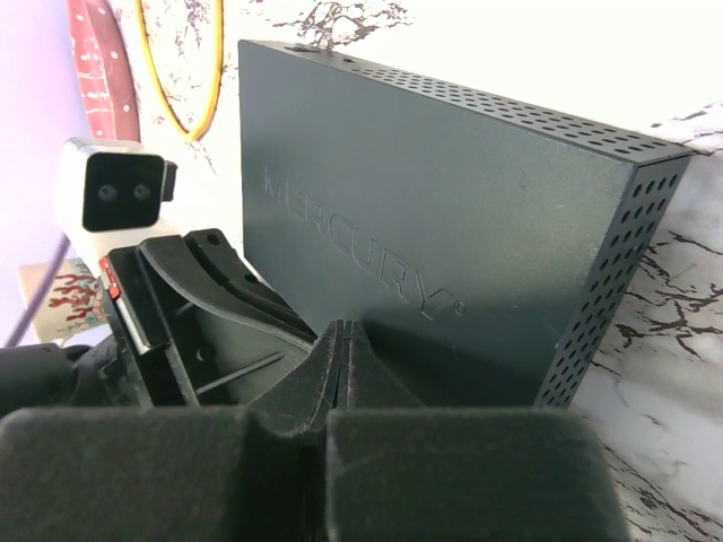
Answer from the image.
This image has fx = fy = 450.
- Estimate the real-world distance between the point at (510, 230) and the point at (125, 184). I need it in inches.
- 7.9 inches
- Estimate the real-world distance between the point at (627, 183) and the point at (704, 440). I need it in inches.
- 2.5 inches
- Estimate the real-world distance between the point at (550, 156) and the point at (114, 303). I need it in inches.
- 7.9 inches
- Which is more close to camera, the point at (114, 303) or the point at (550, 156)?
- The point at (550, 156)
